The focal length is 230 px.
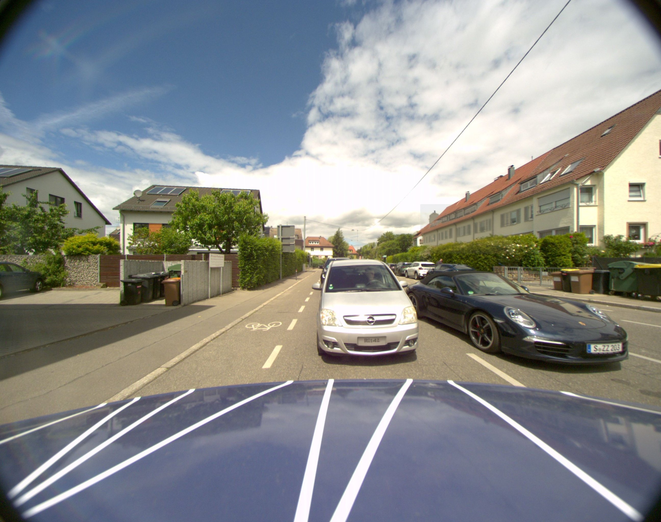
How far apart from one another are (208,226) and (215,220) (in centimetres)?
240

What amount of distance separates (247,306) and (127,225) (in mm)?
22272

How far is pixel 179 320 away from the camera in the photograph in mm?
6791

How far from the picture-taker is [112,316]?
23.7ft

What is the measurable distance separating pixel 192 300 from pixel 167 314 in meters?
1.37

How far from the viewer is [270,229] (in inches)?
2336

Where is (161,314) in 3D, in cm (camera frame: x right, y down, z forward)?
(-546, 163, 744)

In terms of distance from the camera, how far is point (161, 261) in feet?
41.8

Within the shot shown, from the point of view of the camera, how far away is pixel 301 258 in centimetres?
3279

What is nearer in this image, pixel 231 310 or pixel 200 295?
pixel 231 310

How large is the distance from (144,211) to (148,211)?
1.24ft

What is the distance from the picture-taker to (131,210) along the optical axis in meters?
22.2

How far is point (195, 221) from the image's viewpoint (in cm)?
1218

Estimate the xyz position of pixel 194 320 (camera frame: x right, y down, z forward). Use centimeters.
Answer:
(-409, 168, 691)

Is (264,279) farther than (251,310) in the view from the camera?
Yes

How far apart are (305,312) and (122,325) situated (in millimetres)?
4990

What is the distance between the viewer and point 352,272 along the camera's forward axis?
4.70m

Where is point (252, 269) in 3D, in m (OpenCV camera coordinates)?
(-4.21, 0.29, 12.36)

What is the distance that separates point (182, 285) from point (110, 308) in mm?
2881

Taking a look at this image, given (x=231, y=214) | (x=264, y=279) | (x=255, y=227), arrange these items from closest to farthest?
(x=231, y=214) → (x=264, y=279) → (x=255, y=227)

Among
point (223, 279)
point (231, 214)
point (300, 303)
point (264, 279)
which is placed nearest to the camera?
point (300, 303)

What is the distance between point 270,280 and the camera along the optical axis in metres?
15.7

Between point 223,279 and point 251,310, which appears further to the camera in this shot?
point 223,279
